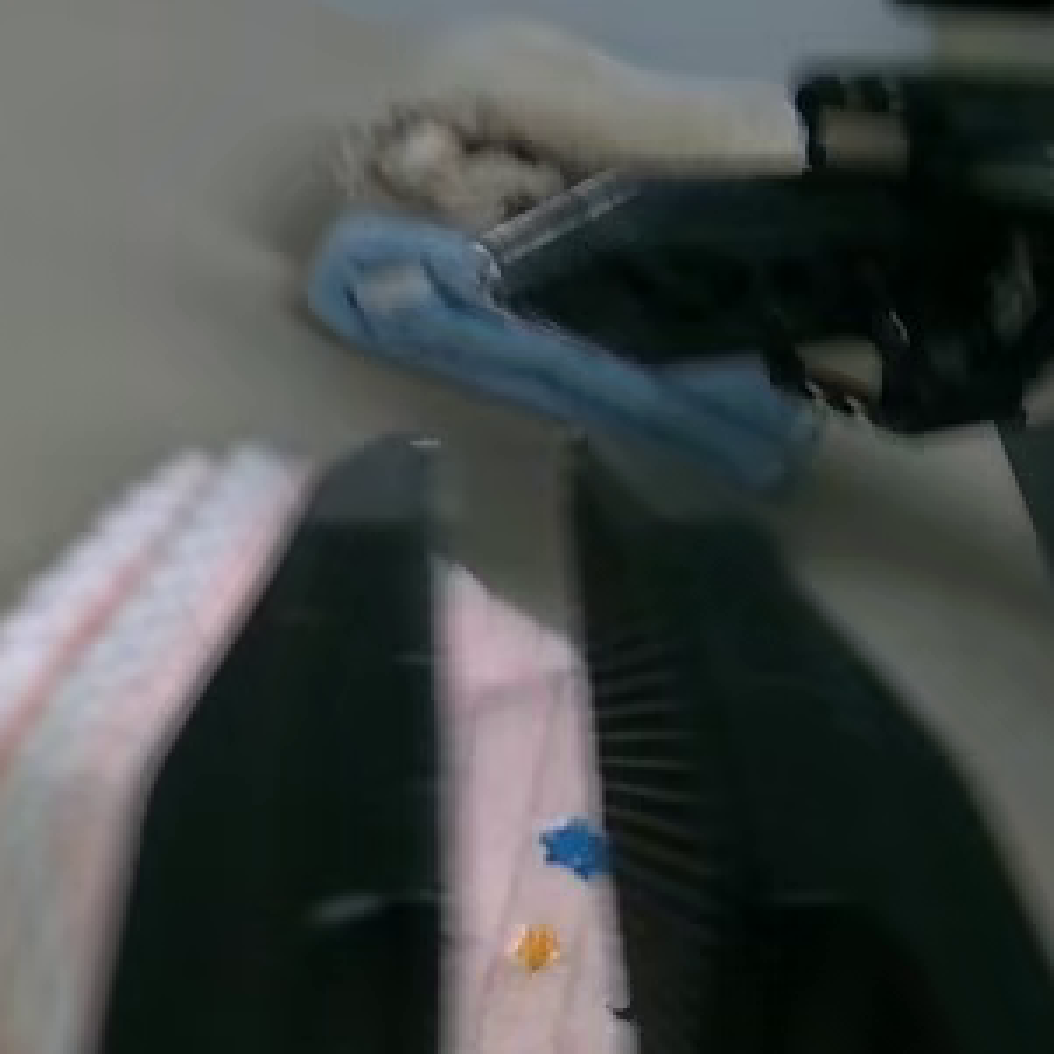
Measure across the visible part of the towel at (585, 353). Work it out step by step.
Actual size ≈ 15.4 cm
Edges: (317, 256), (814, 437)
Size in pixels = sqrt((814 - 317)^2 + (437 - 256)^2) = 529 px
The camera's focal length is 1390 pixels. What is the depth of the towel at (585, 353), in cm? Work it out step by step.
Distance = focal length * actual size / size in pixels = 1390 * 15.4 / 529 = 40.5 cm
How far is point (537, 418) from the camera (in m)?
0.400
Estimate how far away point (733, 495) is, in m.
0.392
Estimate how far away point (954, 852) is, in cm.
6.2
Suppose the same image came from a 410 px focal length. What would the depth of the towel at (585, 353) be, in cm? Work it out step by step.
Distance = focal length * actual size / size in pixels = 410 * 15.4 / 529 = 11.9 cm
